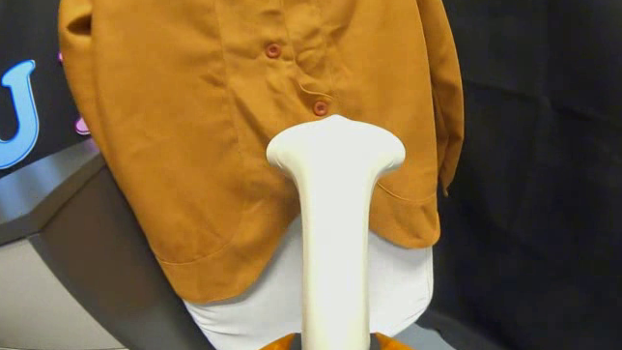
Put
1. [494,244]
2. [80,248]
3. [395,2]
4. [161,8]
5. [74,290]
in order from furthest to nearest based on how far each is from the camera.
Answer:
[494,244], [395,2], [161,8], [80,248], [74,290]

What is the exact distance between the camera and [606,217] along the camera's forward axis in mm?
418

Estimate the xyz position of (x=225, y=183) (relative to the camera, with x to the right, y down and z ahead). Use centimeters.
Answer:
(-8.8, 0.8, 31.6)

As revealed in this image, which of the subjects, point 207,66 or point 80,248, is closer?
point 80,248

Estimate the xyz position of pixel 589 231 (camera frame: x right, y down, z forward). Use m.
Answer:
(0.581, 0.119, 0.460)

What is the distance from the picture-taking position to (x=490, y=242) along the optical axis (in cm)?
74.3

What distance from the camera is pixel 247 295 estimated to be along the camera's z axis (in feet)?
1.172

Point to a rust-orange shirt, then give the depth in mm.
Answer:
(254, 74), 311 mm

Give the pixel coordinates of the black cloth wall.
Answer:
[602,132]

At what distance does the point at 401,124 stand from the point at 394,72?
2.97 inches

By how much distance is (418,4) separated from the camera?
348 millimetres

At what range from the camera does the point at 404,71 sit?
361 millimetres

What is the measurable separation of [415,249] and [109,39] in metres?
0.492

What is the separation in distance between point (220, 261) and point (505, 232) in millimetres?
702

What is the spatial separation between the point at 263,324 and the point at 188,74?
0.360 meters

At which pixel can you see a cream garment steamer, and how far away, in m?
[334,268], 0.131 m

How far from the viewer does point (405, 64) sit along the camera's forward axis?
14.08 inches

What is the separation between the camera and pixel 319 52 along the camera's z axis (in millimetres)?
326

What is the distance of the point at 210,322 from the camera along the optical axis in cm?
36.2

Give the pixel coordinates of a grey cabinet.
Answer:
(23, 277)

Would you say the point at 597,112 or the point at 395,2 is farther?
the point at 597,112
